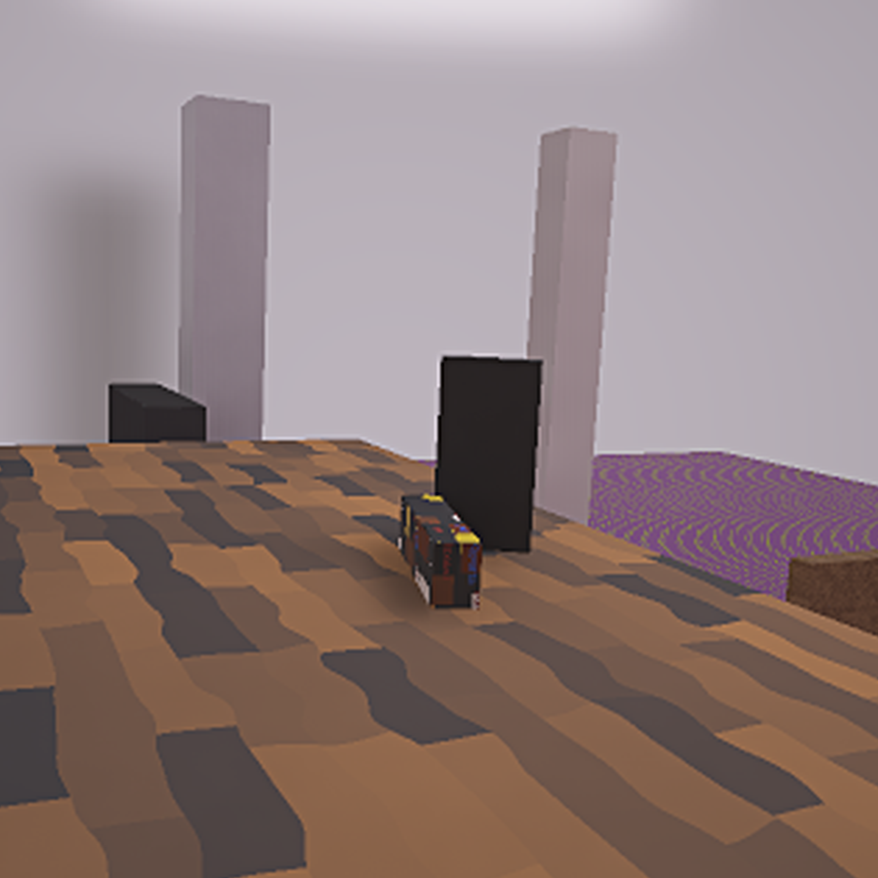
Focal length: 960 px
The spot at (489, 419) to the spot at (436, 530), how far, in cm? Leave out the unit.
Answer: 10.8
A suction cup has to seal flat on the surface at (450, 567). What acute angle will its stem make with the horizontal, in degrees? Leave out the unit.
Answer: 0
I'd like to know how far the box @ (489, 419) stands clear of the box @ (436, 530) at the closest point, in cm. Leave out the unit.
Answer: 0.9
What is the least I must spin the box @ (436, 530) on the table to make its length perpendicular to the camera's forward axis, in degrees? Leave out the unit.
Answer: 80
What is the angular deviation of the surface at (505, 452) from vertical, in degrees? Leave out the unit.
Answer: 0
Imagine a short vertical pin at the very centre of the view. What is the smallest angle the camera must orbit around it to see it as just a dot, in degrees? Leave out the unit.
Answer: 82
